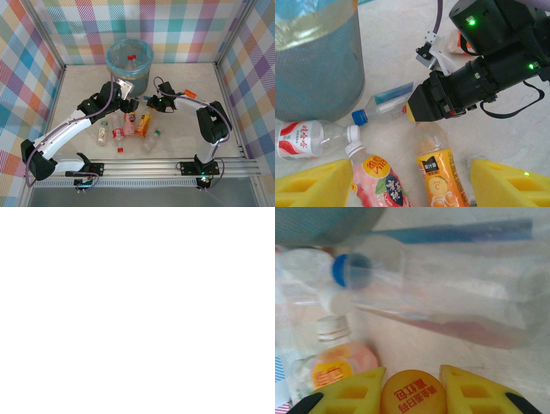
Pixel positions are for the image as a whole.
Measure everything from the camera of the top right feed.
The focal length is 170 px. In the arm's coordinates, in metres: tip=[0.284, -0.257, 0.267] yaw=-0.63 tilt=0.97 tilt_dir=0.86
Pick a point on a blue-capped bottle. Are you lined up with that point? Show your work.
Blue-capped bottle: at (384, 103)
Spot straight below the gripper: (395, 187)
Error right in the picture ≈ -0.027 m
Error up in the picture ≈ 0.154 m
Picture right, in the arm's axes = (cos(yaw), sin(yaw)) = (cos(-0.63), sin(-0.63)) = (0.808, -0.589)
Picture up, in the arm's axes = (-sin(yaw), cos(yaw)) = (0.589, 0.808)
Move = error right × picture right + error up × picture up = -0.027 × (0.808, -0.589) + 0.154 × (0.589, 0.808) = (0.069, 0.140) m
New position = tip + move = (0.284, -0.257) + (0.069, 0.140) = (0.353, -0.117) m
Length of the move = √(0.069² + 0.140²) = 0.156 m
Lined up (within 0.02 m)? 0.156 ≥ 0.02, so no
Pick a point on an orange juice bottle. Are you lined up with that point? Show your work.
Orange juice bottle: at (440, 180)
Spot straight below the gripper: (395, 187)
Error right in the picture ≈ 0.065 m
Error up in the picture ≈ 0.008 m
Picture right, in the arm's axes = (cos(yaw), sin(yaw)) = (cos(-0.63), sin(-0.63)) = (0.808, -0.589)
Picture up, in the arm's axes = (-sin(yaw), cos(yaw)) = (0.589, 0.808)
Move = error right × picture right + error up × picture up = 0.065 × (0.808, -0.589) + 0.008 × (0.589, 0.808) = (0.057, -0.032) m
New position = tip + move = (0.284, -0.257) + (0.057, -0.032) = (0.341, -0.289) m
Length of the move = √(0.057² + (-0.032)²) = 0.065 m
Lined up (within 0.02 m)? 0.065 ≥ 0.02, so no
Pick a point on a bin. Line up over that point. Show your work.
Bin: at (318, 77)
Spot straight below the gripper: (395, 187)
Error right in the picture ≈ -0.113 m
Error up in the picture ≈ 0.126 m
Picture right, in the arm's axes = (cos(yaw), sin(yaw)) = (cos(-0.63), sin(-0.63)) = (0.808, -0.589)
Picture up, in the arm's axes = (-sin(yaw), cos(yaw)) = (0.589, 0.808)
Move = error right × picture right + error up × picture up = -0.113 × (0.808, -0.589) + 0.126 × (0.589, 0.808) = (-0.017, 0.168) m
New position = tip + move = (0.284, -0.257) + (-0.017, 0.168) = (0.267, -0.089) m
Length of the move = √((-0.017)² + 0.168²) = 0.169 m
Lined up already (within 0.02 m)? 0.169 ≥ 0.02, so no
